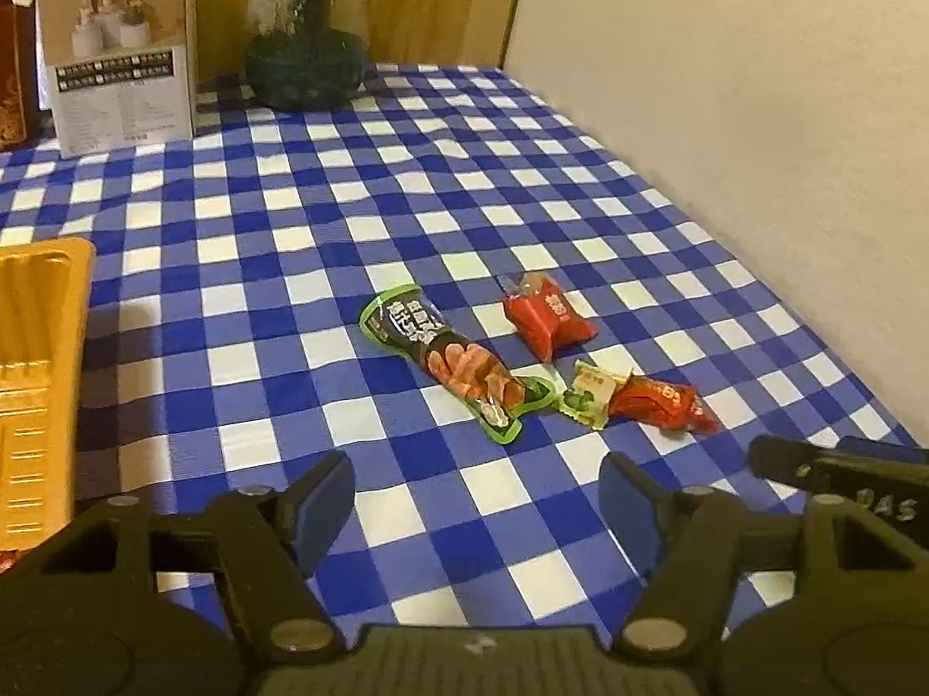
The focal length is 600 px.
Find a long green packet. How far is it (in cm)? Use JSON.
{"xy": [398, 317], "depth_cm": 34.4}
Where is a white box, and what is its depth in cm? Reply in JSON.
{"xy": [115, 0], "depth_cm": 38.1}
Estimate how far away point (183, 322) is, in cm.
33.4
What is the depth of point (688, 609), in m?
0.064
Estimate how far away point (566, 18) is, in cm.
64.0
